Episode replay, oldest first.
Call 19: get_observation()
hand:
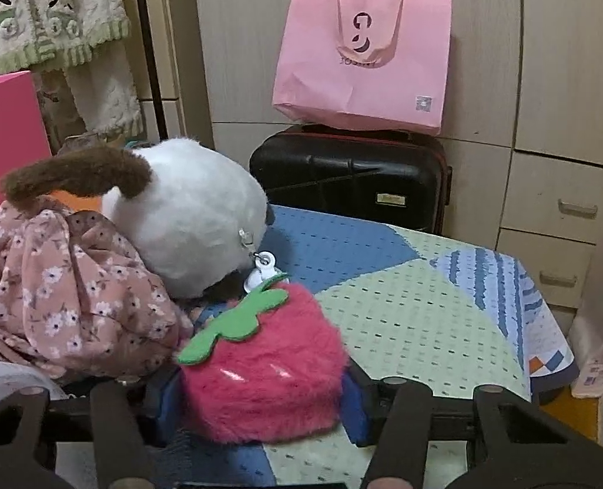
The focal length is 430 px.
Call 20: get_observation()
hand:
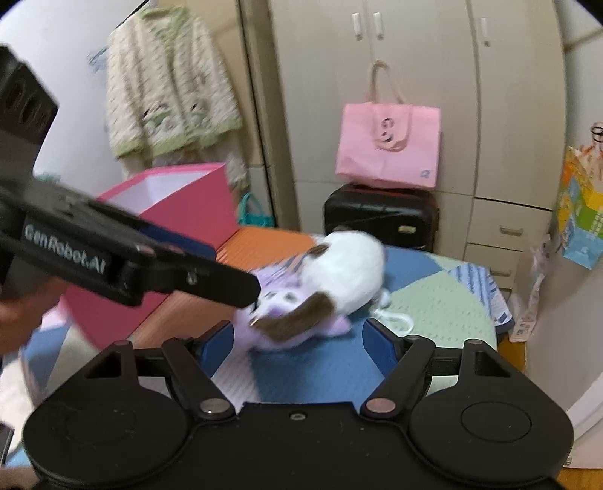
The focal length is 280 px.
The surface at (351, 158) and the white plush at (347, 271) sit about 70 centimeters from each other.
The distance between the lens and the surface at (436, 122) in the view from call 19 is 69 centimeters.
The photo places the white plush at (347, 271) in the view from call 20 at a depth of 22 centimeters.
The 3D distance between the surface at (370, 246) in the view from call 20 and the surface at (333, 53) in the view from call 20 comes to 86 centimeters.
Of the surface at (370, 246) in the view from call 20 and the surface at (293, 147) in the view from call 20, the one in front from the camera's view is the surface at (370, 246) in the view from call 20.
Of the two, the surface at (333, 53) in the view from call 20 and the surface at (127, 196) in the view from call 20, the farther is the surface at (333, 53) in the view from call 20.
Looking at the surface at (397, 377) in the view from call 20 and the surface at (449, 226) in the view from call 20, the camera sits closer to the surface at (397, 377) in the view from call 20.
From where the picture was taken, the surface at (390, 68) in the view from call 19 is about 71 centimeters away.
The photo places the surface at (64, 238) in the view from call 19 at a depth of 13 centimeters.
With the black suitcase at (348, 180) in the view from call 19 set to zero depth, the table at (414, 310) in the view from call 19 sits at -54 centimeters.
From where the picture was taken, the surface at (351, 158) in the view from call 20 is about 82 centimeters away.
